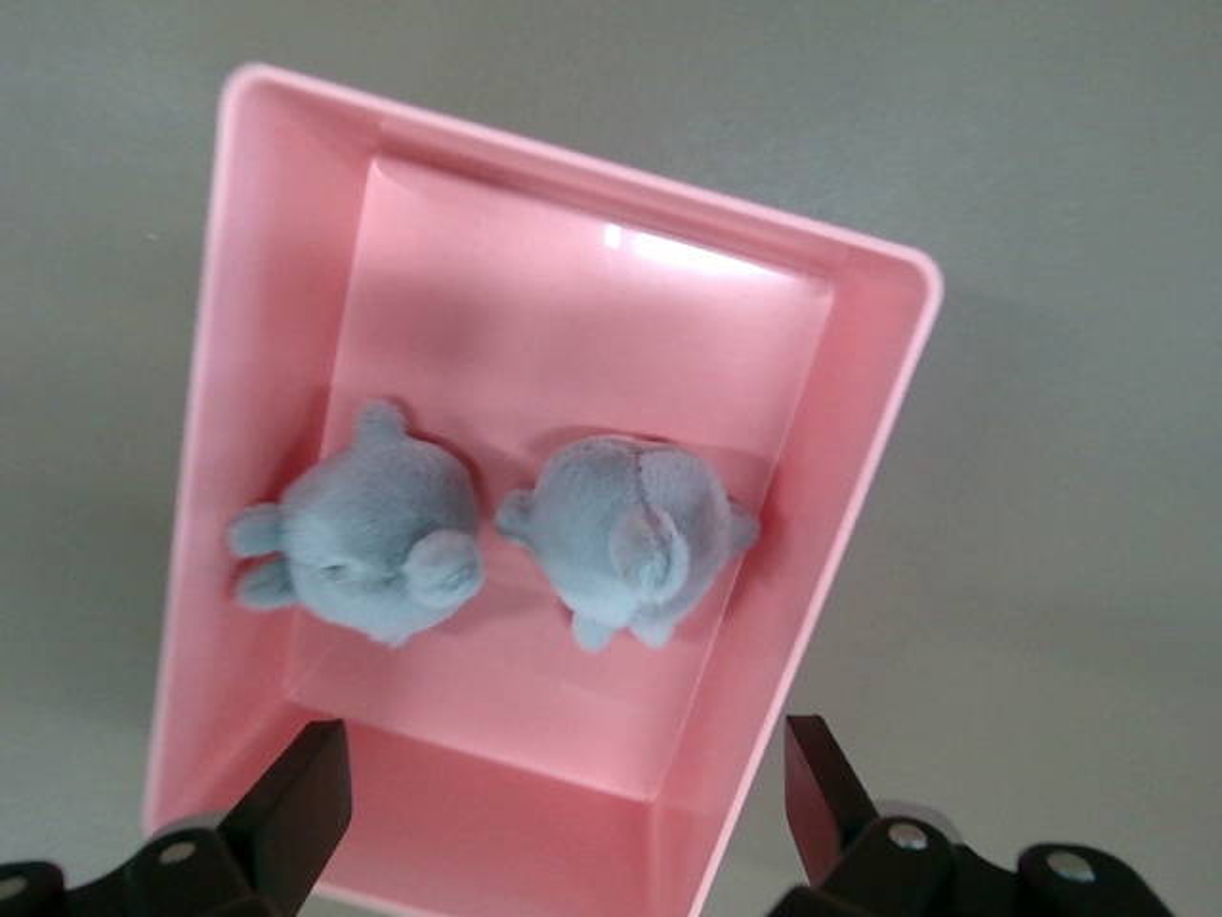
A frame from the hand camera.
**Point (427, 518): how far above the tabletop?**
Its height is 56 millimeters.

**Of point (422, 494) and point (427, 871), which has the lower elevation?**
Point (422, 494) is lower.

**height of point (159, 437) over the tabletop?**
Its height is 0 millimeters.

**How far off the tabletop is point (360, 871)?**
Its height is 86 millimeters.

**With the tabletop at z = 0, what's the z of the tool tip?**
The tips are 206 millimeters up.

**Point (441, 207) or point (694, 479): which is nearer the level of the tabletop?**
It's point (441, 207).

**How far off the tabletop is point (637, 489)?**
It's 66 millimeters up.

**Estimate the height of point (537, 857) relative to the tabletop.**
It's 53 millimeters up.

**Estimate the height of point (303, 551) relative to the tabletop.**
Its height is 66 millimeters.

